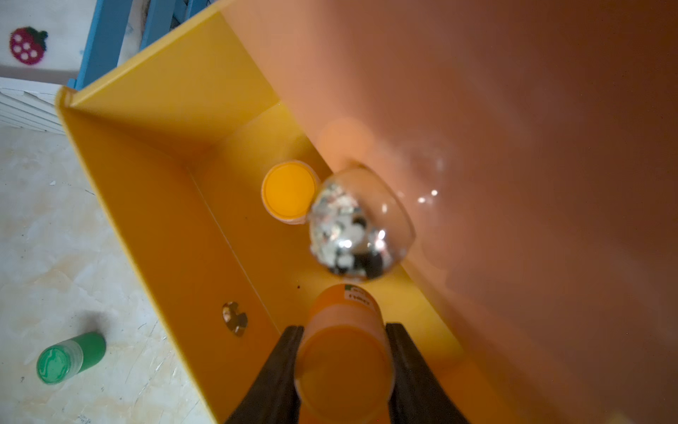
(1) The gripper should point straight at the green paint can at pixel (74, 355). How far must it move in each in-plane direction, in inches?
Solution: 10.2 in left, 5.2 in down
